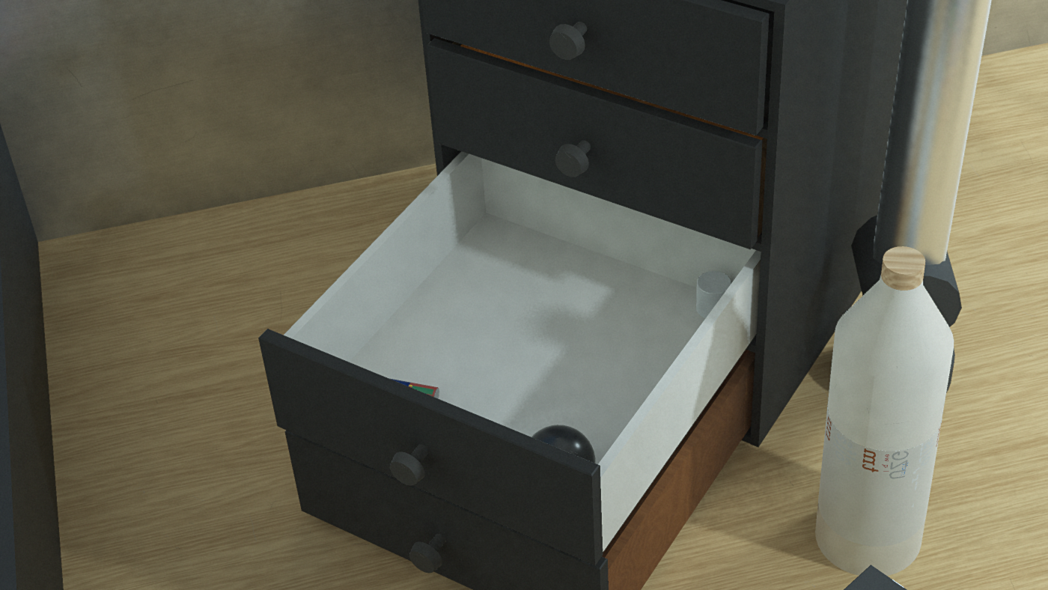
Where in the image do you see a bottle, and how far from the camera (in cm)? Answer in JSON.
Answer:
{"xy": [883, 421], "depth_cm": 131.5}

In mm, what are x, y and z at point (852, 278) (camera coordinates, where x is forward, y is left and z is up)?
(1647, -309, 15)

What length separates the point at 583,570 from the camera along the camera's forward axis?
1.334m

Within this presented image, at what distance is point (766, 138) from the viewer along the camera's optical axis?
52.05 inches

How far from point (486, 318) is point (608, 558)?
0.852 feet

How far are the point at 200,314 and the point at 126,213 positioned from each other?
0.555 feet

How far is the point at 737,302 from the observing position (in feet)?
4.623

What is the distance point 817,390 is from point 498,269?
314 mm

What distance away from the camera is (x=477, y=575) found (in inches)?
55.96

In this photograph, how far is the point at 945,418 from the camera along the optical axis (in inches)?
61.61

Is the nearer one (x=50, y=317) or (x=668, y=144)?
(x=668, y=144)

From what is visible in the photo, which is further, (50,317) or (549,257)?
(50,317)

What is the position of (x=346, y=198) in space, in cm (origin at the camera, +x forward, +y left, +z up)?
(183.4, 18.5, 10.1)

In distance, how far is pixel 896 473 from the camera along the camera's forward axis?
1.354 metres

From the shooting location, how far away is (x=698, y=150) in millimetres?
1350

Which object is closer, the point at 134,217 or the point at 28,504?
the point at 28,504

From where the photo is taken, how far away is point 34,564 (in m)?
1.352

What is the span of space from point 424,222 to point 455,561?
0.964ft
